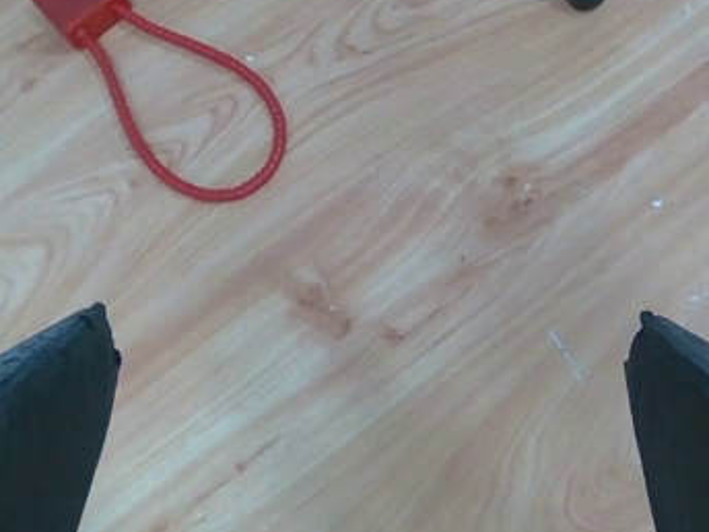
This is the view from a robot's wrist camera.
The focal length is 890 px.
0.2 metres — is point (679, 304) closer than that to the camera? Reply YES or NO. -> NO
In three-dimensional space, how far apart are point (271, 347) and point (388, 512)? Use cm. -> Estimated: 7.8 centimetres.
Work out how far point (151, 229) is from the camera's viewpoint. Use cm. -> It's 37.7 centimetres away.
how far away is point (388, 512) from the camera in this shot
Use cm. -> 33.2 centimetres from the camera.
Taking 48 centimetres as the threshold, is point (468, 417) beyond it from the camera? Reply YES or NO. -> NO
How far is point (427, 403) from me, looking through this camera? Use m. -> I'd estimate 0.341 metres.
